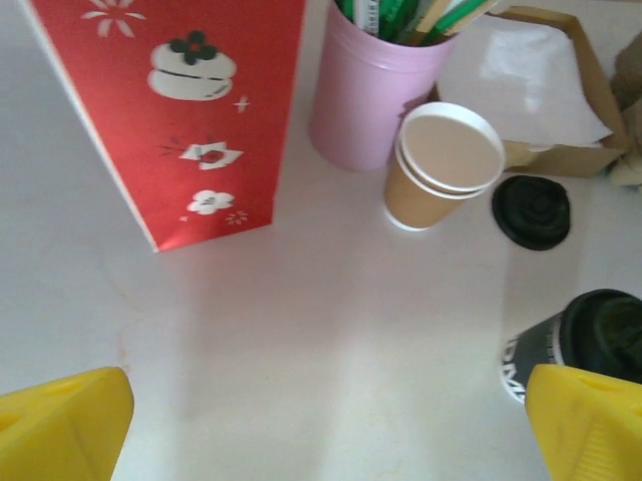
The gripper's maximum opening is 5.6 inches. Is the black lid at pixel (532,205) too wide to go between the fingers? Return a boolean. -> false
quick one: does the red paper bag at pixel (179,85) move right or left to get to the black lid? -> right
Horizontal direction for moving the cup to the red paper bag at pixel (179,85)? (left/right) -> left
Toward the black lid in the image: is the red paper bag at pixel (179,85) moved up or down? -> down
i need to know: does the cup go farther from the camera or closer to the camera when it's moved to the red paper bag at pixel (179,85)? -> closer
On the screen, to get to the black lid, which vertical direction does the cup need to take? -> down
